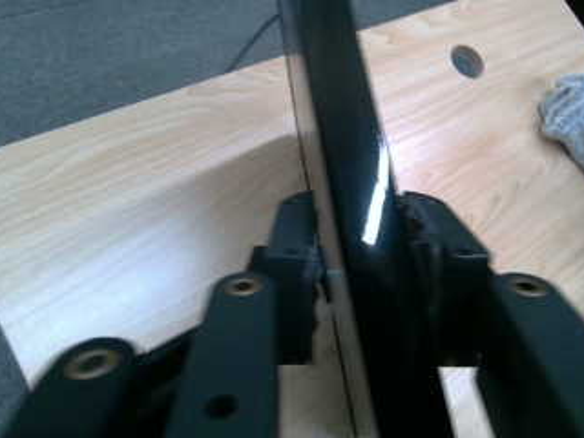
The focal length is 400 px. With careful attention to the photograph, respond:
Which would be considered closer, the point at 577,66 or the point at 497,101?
the point at 497,101

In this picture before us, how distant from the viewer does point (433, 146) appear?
0.43 metres

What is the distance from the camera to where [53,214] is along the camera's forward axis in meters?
0.32

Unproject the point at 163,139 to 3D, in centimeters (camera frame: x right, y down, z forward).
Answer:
(-11.4, -7.1, 36.1)

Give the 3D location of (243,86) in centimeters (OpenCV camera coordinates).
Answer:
(-4.7, -13.2, 39.6)

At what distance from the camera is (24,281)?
1.002 ft

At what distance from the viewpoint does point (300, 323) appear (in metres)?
0.08

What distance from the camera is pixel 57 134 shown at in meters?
0.34

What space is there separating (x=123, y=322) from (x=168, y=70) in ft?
3.08

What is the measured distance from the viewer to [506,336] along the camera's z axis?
0.06 metres

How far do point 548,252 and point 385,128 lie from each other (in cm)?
23.5

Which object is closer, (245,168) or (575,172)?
(245,168)

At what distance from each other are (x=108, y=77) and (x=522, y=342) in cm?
117.4

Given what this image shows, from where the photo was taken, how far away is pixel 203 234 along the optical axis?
346 mm

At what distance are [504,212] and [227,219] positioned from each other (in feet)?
1.01

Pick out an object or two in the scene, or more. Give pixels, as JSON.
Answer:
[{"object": "board", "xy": [349, 183]}]

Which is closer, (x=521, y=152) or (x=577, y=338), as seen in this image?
(x=577, y=338)

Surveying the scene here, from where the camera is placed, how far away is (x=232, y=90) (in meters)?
0.39
